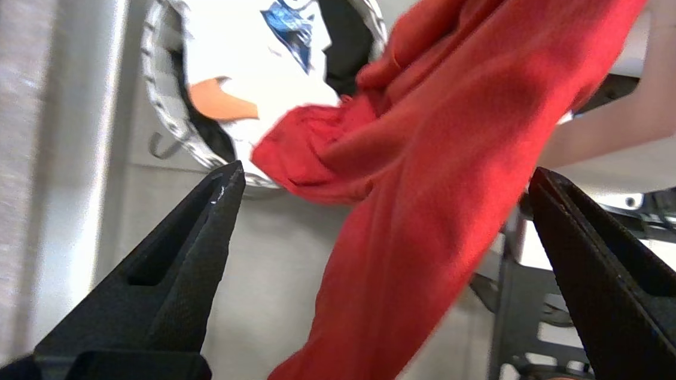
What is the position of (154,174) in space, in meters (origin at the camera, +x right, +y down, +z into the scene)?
(-0.441, -0.038, 0.953)

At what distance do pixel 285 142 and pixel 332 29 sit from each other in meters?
0.21

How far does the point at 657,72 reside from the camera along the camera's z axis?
0.796ft

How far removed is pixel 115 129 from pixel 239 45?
0.47 m

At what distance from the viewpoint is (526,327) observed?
1.413 feet

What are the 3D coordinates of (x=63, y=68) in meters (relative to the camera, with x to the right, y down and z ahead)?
(-0.493, -0.219, 0.715)

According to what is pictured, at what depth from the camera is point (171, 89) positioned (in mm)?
635

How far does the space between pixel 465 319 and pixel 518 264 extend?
464 millimetres

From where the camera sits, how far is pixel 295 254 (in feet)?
3.00

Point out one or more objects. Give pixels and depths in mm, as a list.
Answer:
- blue graphic (292, 29): 585 mm

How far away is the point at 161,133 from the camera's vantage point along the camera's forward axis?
37.40 inches

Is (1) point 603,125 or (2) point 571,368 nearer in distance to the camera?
(1) point 603,125

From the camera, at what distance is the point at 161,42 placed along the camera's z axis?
61.8 centimetres

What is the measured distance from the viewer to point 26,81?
0.67m

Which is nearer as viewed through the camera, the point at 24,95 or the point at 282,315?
the point at 24,95

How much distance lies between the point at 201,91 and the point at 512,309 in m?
0.53

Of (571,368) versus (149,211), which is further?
(149,211)

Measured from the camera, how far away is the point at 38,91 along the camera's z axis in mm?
673
